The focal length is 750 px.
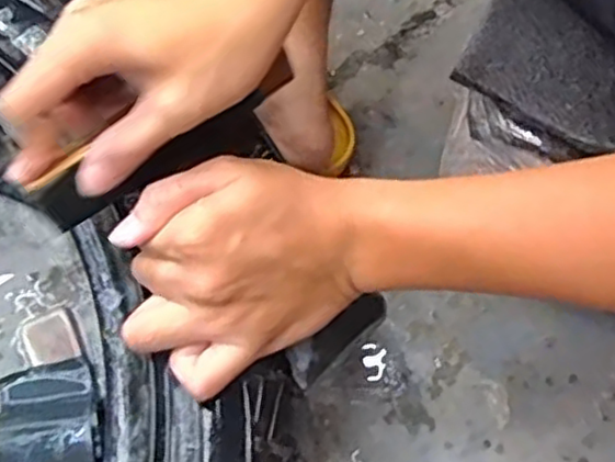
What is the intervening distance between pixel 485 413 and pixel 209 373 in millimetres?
317

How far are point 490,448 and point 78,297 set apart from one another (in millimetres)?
351

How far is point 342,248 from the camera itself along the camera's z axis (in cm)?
34.4

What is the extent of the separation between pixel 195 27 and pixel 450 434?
1.303 ft

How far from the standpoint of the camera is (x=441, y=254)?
0.327 m

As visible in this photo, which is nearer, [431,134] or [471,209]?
[471,209]

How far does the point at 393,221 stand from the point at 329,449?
292 millimetres

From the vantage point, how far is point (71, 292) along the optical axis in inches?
24.86

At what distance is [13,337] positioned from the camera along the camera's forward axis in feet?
2.019

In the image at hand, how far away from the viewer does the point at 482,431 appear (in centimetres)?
58.0

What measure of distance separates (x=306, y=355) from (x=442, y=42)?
434 millimetres

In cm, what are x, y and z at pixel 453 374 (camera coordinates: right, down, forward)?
(11.6, 11.3, 59.5)

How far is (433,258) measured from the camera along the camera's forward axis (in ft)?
1.081

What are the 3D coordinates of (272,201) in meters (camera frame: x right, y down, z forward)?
(-0.015, -0.014, 0.334)

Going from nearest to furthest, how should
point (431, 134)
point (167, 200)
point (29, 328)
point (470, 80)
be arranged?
1. point (167, 200)
2. point (470, 80)
3. point (29, 328)
4. point (431, 134)

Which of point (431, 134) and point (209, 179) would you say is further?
point (431, 134)

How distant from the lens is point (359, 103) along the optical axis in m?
0.689

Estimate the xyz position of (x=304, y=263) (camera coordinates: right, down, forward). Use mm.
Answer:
(-1, 15, 341)

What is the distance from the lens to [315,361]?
379 millimetres

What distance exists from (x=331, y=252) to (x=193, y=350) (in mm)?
76

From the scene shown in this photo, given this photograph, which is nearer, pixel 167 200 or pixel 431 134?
pixel 167 200

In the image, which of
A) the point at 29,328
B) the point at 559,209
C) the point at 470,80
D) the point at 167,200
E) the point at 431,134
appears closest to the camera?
the point at 559,209

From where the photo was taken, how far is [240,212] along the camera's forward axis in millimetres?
327
